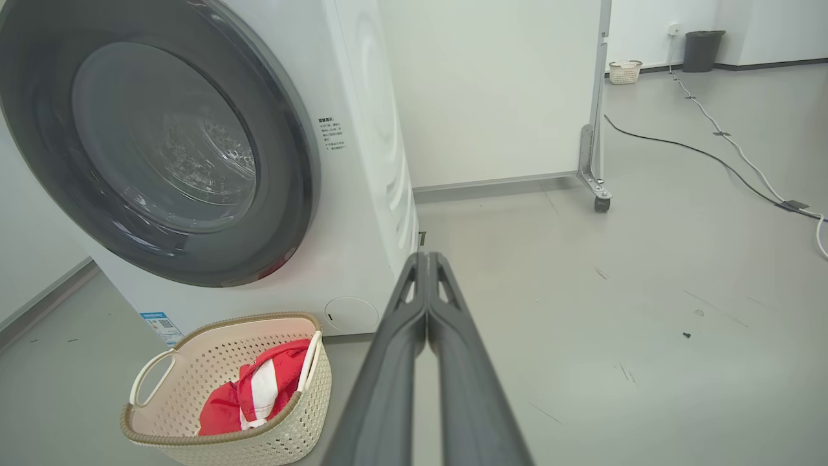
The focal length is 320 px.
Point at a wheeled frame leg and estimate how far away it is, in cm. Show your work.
Pixel: (587, 178)
Opposite edges: (580, 134), (601, 212)
Apparent size = √((601 - 580)² + (212 - 134)²) = 81 px
Actual size ≈ 25.8 cm
Distance = focal length · actual size / apparent size = 320 · 25.8 / 81 = 101.9 cm
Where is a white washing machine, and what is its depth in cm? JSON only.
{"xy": [199, 110], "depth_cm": 44.9}
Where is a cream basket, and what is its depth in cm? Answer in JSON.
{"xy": [222, 347], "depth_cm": 62.1}
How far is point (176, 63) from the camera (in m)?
0.390
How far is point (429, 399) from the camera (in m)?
0.568
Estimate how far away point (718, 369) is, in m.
0.516
